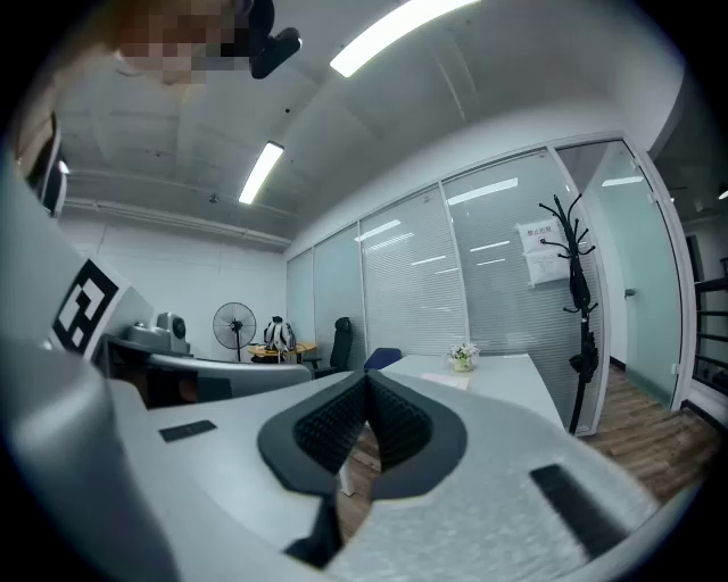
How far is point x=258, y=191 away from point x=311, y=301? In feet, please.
8.2 ft.
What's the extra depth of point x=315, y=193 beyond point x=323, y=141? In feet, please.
3.1 ft.
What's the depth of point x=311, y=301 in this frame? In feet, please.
8.8 ft.
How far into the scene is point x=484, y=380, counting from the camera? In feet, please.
2.3 ft.
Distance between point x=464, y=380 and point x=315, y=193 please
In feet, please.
11.6 ft.
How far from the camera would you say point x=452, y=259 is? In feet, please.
4.4 ft.
